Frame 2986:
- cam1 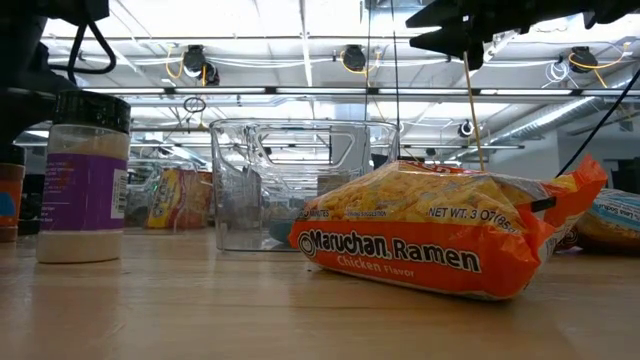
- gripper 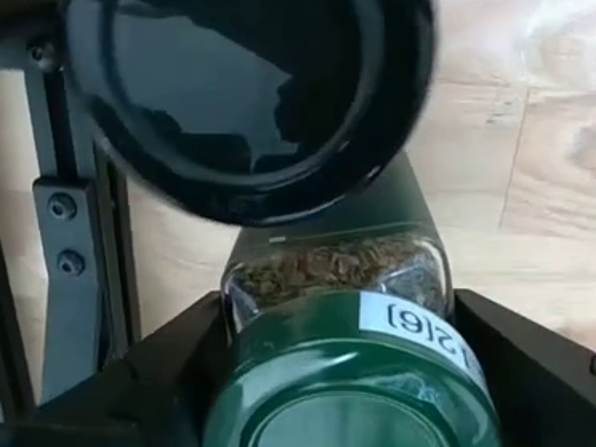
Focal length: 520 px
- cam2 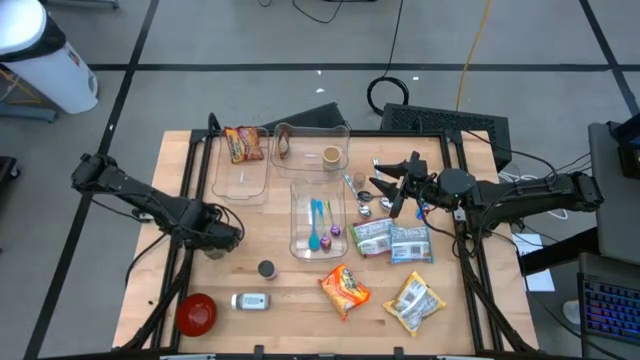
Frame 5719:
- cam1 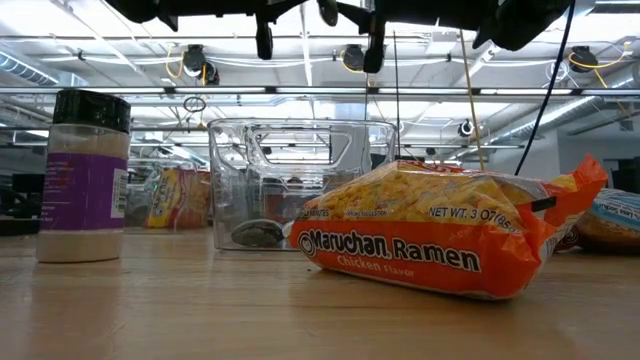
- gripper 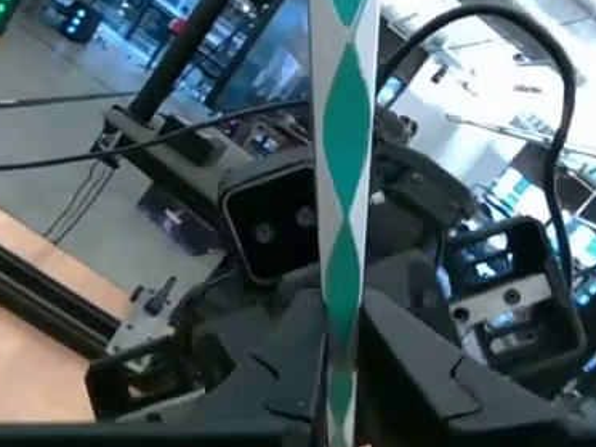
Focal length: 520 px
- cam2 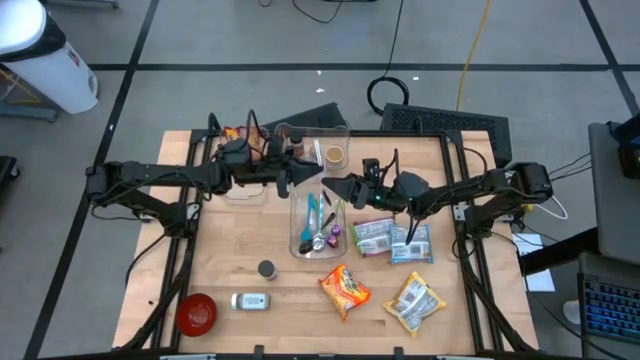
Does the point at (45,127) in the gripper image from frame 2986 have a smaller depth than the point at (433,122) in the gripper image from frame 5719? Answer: yes
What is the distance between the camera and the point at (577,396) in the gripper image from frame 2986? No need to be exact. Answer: approx. 6 centimetres
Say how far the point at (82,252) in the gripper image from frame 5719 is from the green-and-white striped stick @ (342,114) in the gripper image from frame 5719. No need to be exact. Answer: approx. 254 centimetres
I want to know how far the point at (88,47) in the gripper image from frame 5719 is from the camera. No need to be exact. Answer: approx. 481 centimetres
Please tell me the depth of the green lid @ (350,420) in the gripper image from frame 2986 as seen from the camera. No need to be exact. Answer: approx. 7 centimetres
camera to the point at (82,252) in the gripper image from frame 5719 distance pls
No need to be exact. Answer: approx. 240 centimetres
